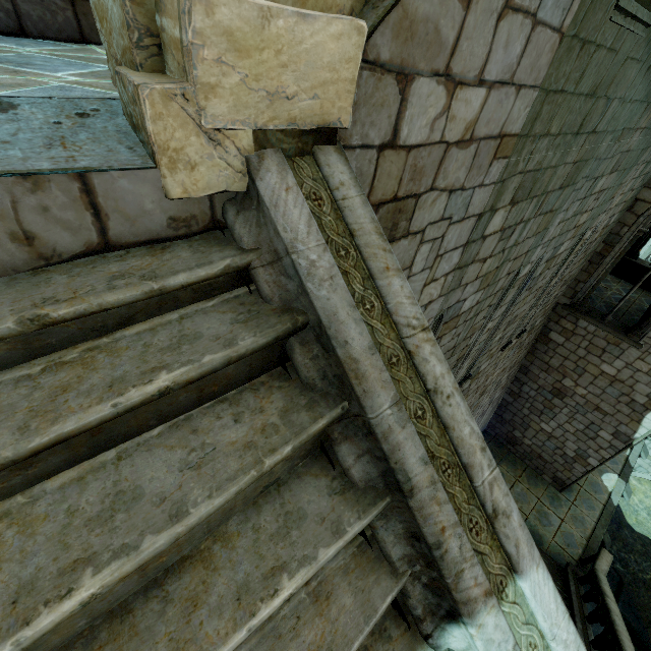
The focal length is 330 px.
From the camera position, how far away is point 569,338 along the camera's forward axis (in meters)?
11.5

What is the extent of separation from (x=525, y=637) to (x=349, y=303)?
166 cm

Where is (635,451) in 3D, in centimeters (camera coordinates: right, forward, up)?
(1517, 1595, -615)

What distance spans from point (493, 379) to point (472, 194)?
31.8 ft

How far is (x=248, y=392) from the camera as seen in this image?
4.48 ft

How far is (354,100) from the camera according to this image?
144 centimetres

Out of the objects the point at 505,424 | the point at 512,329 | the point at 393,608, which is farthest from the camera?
the point at 505,424

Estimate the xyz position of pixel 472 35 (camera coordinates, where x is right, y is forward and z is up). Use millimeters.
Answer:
(801, 1774, 1583)

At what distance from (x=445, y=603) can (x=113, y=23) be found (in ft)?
8.72

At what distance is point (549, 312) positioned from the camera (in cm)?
1161

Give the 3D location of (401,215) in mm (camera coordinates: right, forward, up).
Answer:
(543, 2332, 791)

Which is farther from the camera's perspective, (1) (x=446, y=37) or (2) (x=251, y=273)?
(1) (x=446, y=37)

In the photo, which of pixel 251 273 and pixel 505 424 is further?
pixel 505 424

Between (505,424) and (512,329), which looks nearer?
(512,329)

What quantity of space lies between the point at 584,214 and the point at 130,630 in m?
8.03

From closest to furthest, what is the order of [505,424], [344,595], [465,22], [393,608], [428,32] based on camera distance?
[344,595], [393,608], [428,32], [465,22], [505,424]

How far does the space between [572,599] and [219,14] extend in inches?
593

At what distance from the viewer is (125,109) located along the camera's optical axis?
1.35 metres

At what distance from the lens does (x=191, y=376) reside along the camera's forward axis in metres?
1.14

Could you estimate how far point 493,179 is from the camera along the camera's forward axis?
2.95 m

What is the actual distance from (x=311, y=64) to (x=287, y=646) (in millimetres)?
2152

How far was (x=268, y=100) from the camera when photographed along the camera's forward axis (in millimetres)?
1246

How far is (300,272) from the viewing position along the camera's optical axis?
1320 millimetres
